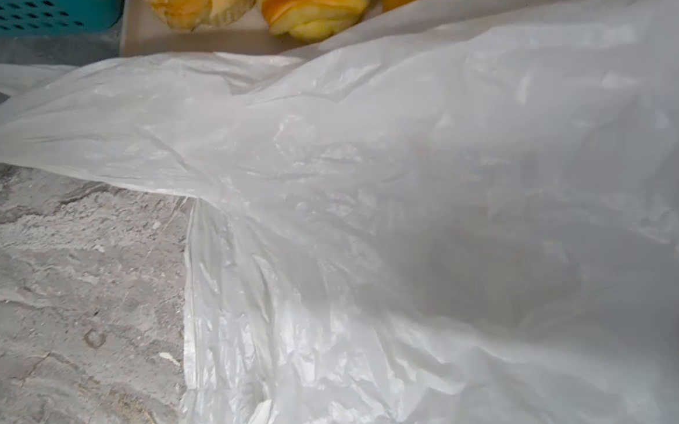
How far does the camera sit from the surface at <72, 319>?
It's roughly 0.224 m from the lens.
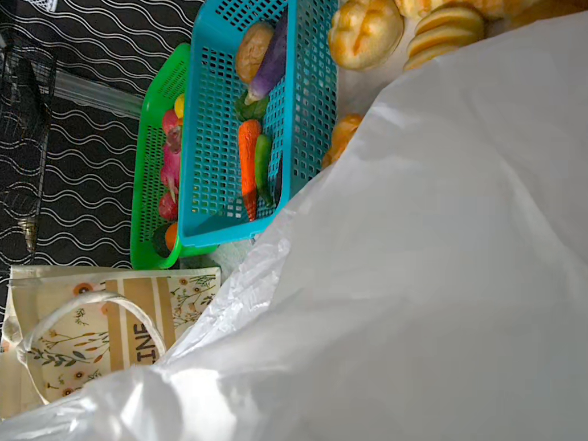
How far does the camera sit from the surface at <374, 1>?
It's roughly 0.399 m from the lens.
